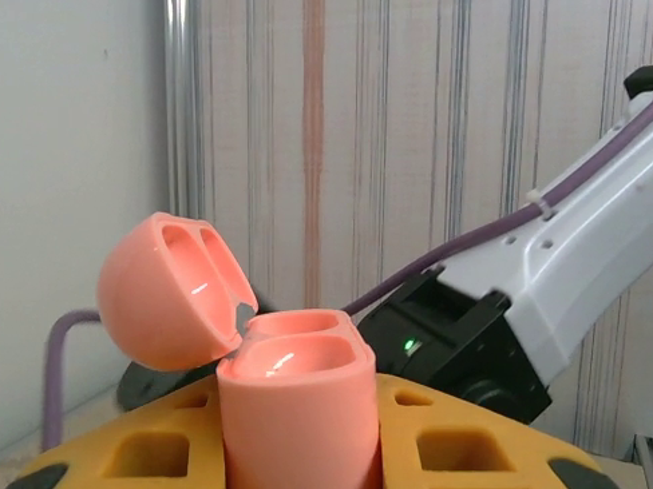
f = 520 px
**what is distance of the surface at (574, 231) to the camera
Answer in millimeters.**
248 millimeters

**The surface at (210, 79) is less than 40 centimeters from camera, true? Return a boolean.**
false

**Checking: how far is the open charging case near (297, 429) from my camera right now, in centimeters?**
6.1 centimeters

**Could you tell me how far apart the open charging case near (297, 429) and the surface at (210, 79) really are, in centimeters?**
89.8 centimeters

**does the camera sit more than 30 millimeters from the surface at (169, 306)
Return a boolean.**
true

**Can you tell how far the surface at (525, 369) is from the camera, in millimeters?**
234 millimeters

